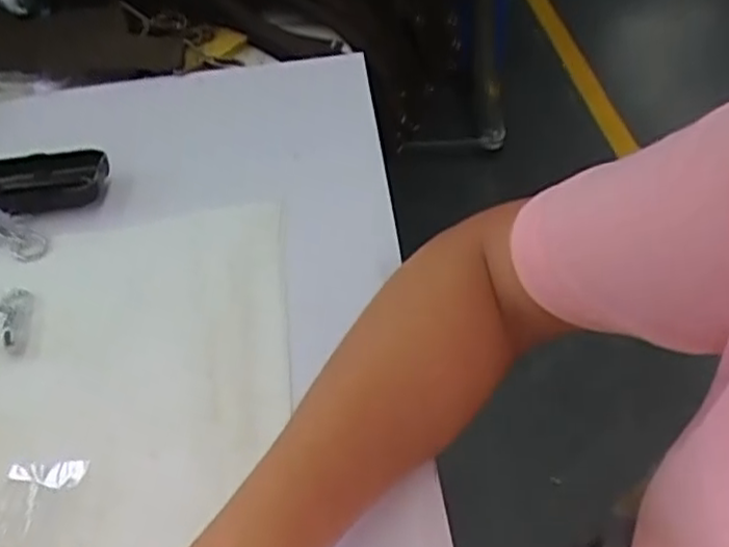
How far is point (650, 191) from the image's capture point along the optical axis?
307 millimetres

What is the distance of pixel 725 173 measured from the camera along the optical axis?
27.5 centimetres

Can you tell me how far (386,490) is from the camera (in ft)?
1.108

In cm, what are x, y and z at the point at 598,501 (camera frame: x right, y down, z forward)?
(37.6, 36.7, 116.6)

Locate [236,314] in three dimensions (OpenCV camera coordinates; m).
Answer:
(-0.080, 0.026, 0.454)

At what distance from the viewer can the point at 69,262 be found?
1.637 feet

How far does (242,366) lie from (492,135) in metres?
1.551

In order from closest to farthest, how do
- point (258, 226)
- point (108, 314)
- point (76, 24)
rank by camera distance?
1. point (108, 314)
2. point (258, 226)
3. point (76, 24)

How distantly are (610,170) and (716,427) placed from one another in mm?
133

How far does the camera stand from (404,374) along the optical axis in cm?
35.1

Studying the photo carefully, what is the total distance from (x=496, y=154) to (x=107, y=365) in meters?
1.644

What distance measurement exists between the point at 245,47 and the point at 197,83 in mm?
63

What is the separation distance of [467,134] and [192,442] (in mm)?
1454

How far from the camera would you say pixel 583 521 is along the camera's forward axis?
1.165 metres

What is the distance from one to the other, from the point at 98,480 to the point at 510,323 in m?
0.230

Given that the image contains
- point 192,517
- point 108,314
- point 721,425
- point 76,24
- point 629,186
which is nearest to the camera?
point 721,425

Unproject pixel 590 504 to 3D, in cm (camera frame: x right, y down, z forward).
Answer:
(36.4, 37.4, 117.3)

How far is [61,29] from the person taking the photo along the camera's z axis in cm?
66.2

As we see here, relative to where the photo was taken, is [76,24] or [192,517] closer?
[192,517]

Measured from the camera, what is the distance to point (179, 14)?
2.431 feet

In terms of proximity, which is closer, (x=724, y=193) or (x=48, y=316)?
(x=724, y=193)

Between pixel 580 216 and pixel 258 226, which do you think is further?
pixel 258 226

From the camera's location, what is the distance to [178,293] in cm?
45.6
